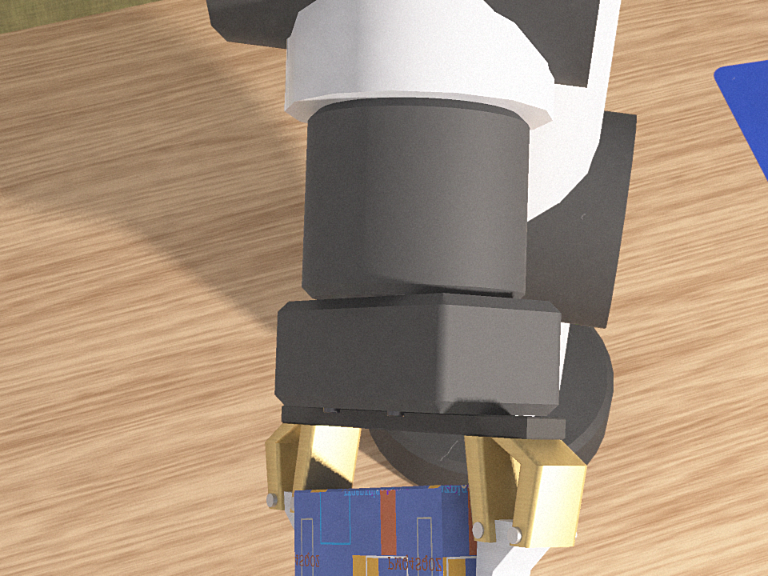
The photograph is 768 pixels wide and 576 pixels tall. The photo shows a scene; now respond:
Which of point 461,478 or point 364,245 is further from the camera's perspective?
point 461,478

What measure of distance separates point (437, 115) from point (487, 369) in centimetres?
7.4

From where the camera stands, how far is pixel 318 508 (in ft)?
1.64

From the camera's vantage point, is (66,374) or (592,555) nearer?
(592,555)

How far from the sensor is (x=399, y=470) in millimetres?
885

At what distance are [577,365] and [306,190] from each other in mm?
440

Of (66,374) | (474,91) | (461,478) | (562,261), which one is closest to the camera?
(474,91)

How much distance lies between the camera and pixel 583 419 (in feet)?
2.86

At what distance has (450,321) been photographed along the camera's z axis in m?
0.44

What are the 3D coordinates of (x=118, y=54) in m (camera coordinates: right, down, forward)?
(-0.184, -0.161, 1.113)

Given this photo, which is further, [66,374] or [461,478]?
[66,374]

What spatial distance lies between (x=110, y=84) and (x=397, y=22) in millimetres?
671

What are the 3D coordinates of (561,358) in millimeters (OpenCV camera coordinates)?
(94, 38, 858)

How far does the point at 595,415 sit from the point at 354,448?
1.225 ft

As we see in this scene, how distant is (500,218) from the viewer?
46.6 cm

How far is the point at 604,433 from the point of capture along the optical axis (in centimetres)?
89.8

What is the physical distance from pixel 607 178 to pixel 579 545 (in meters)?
0.22

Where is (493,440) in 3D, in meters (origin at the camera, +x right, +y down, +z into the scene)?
(0.030, 0.042, 0.443)

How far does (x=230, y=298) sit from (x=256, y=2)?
0.51 meters

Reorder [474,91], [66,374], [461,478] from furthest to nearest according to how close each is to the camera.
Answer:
1. [66,374]
2. [461,478]
3. [474,91]

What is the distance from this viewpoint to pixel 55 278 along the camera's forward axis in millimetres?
980

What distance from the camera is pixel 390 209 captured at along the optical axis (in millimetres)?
456

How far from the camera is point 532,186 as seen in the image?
72.4 centimetres
